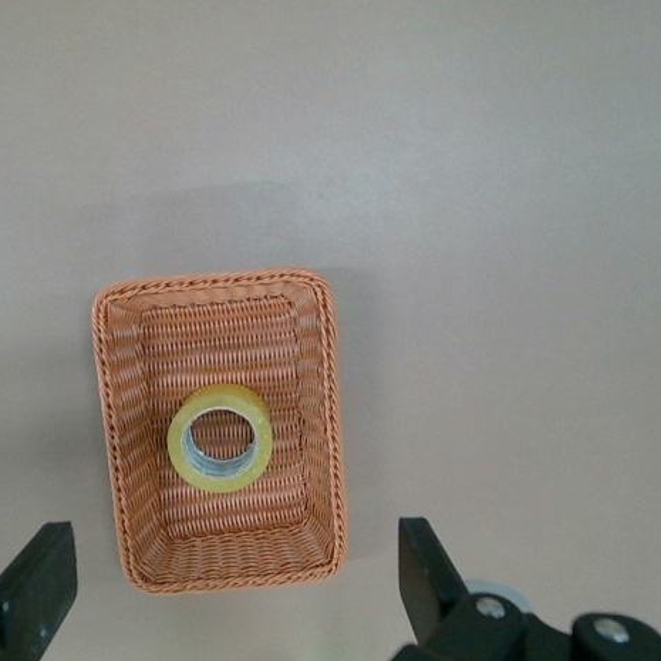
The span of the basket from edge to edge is 0.245 m.
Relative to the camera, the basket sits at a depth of 0.567 m.
